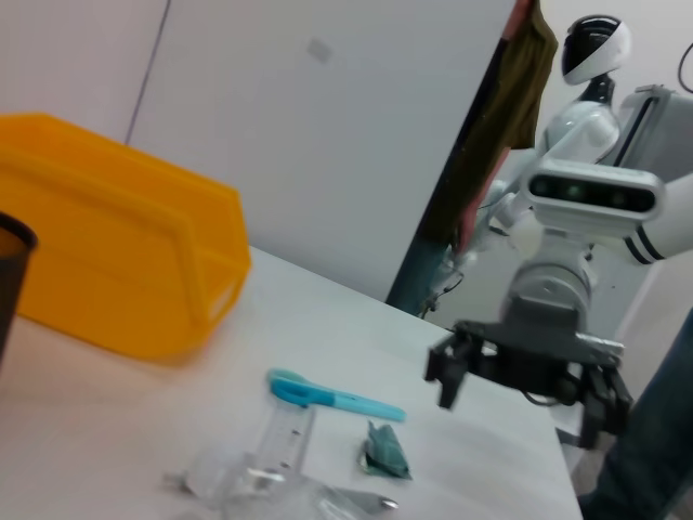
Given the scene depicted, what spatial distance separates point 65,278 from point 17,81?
10.13 inches

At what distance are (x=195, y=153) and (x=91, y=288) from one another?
0.46 metres

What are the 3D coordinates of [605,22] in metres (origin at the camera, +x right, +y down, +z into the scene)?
(0.774, -0.701, 1.938)

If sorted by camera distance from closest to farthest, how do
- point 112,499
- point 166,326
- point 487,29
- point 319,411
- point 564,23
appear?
point 112,499 < point 166,326 < point 319,411 < point 487,29 < point 564,23

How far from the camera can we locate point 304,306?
72.0 centimetres

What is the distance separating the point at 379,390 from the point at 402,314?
0.24 meters

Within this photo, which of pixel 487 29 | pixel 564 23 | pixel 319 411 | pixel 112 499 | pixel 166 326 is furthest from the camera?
pixel 564 23

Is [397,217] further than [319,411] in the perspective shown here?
Yes

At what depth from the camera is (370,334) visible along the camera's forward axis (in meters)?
0.71

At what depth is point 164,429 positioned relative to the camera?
41.6 cm

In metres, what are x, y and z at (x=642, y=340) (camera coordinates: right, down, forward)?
(1.142, 0.294, 2.510)

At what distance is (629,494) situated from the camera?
55.47 inches

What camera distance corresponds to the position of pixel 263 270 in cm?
78.0

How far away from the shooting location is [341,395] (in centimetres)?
53.2

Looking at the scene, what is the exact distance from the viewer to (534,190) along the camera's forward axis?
490 mm

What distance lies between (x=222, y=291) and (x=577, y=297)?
0.27 metres

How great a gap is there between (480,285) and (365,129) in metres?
1.56

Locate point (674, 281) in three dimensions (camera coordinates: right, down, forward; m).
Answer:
(1.226, 0.067, 2.443)

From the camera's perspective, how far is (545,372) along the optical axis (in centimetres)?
44.6

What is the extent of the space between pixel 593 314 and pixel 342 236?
4.477 ft

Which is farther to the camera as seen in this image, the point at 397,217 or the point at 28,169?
the point at 397,217

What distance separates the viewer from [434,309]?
2.15m
